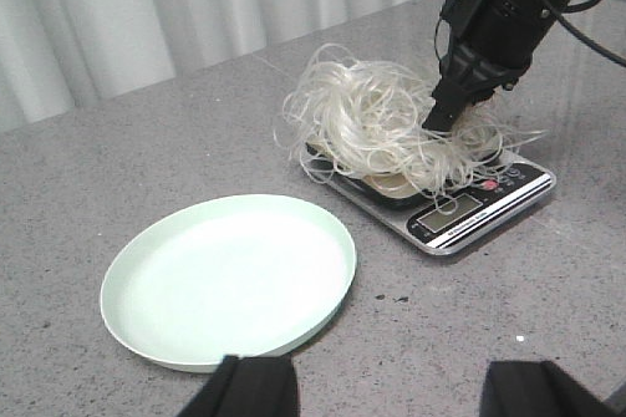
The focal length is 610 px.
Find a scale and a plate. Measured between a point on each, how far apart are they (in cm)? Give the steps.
Scale: at (479, 207), depth: about 48.9 cm
Plate: at (240, 275), depth: about 46.3 cm
Offset across the image: about 19.3 cm
Depth offset = 48.9 - 46.3 = 2.6 cm
Total distance = sqrt(offset across the image^2 + depth offset^2) = sqrt(19.3^2 + 2.6^2) = 19.5 cm
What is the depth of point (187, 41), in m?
0.776
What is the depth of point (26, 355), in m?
0.420
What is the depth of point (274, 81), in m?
0.742
